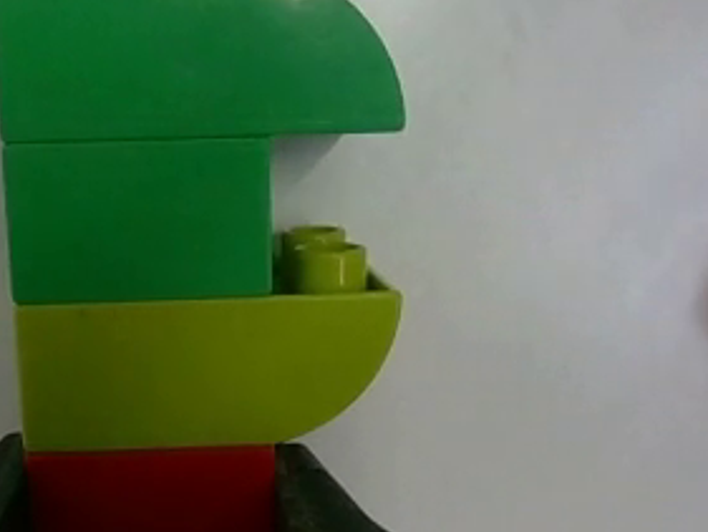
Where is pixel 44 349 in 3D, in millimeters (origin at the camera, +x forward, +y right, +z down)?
(117, -38, 10)

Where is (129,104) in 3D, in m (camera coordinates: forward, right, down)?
(0.112, -0.026, -0.019)

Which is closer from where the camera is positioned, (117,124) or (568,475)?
(117,124)

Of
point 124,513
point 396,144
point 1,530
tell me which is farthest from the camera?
point 396,144

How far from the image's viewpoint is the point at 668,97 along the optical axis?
0.513 ft

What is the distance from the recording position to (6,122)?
4.32 inches

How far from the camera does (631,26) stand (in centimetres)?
15.3

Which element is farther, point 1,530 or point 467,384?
point 467,384

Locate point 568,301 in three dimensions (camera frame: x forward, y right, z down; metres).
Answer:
(0.159, 0.033, 0.006)

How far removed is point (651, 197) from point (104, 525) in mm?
95

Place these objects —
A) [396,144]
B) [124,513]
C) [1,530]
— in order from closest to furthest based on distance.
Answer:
[1,530], [124,513], [396,144]

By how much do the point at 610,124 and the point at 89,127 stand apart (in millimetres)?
81

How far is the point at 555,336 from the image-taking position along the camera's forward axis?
0.526 feet

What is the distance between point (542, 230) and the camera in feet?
0.514

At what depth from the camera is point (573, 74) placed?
0.153 m

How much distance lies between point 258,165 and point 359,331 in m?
0.024

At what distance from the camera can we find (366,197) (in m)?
0.151

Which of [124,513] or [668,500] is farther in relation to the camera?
[668,500]

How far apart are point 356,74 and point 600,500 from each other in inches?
3.46

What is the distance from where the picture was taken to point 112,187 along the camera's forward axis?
0.114 metres

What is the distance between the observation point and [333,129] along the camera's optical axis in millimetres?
118

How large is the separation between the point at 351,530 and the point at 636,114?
3.27 inches
